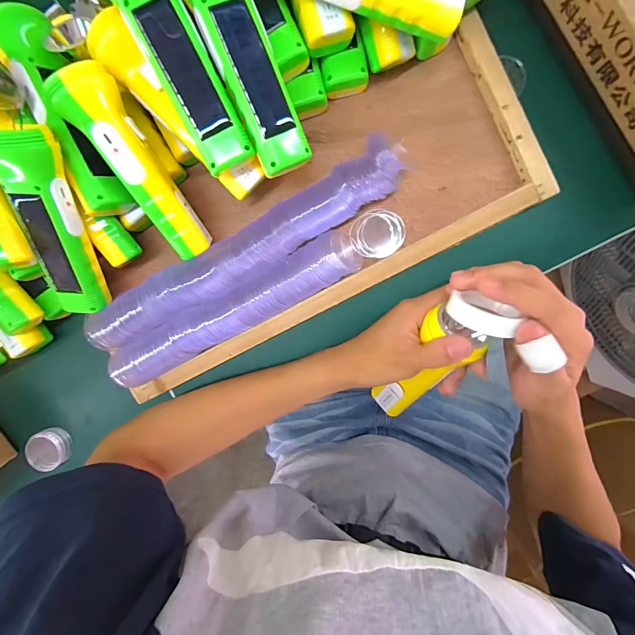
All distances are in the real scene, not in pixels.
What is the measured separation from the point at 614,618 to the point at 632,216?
0.348 meters

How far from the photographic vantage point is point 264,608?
21.4 centimetres

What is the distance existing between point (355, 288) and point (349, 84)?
0.626 feet

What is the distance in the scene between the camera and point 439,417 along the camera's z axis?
500 millimetres

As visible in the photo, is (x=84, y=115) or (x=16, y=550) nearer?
(x=16, y=550)

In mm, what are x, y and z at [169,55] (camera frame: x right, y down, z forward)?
(-109, -193, 244)

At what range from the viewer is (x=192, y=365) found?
351 mm

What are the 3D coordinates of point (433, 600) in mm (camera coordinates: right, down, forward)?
(78, 191, 223)

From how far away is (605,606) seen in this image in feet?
0.829

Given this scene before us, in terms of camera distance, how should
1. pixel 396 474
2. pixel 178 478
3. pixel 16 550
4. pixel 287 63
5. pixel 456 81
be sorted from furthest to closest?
1. pixel 178 478
2. pixel 396 474
3. pixel 456 81
4. pixel 287 63
5. pixel 16 550

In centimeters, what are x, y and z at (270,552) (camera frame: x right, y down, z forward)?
(-3.6, 18.0, 25.3)

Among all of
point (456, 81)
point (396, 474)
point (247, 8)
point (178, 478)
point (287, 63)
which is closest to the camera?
point (247, 8)

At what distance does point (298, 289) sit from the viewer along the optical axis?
32.6cm

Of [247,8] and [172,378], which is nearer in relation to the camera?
[247,8]

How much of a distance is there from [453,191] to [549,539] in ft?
1.243

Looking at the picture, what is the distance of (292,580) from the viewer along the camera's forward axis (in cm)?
22.8

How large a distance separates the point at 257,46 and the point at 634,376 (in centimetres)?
77.2

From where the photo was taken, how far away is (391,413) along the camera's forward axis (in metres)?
0.375

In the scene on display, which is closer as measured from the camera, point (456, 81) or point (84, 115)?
point (84, 115)

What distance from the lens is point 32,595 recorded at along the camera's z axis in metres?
0.181

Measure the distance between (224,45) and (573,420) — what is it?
41.9cm

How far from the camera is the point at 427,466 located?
0.448 m

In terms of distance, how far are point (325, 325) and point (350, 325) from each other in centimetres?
3.0
